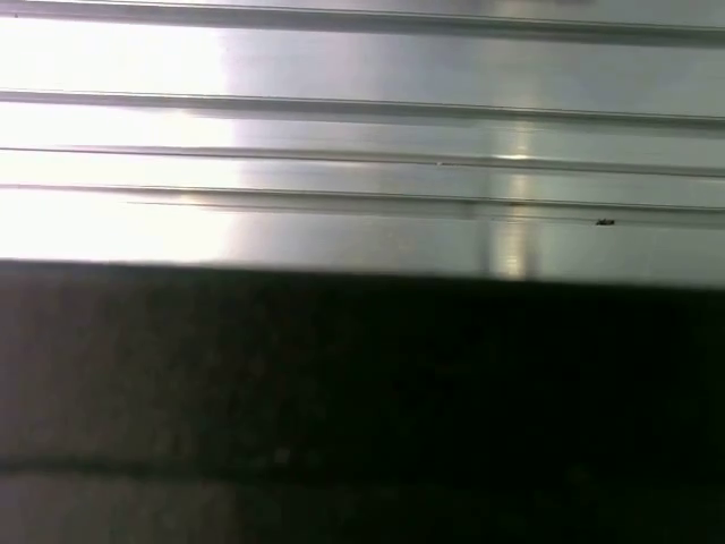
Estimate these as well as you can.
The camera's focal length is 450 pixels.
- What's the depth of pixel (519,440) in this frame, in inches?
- 5.3 in
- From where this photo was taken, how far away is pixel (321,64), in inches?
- 7.6 in
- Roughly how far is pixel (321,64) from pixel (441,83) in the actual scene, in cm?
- 5.3 cm
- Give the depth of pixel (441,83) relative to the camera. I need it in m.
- 0.195 m
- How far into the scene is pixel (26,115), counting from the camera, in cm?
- 19.5 cm
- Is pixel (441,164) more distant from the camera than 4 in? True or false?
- true
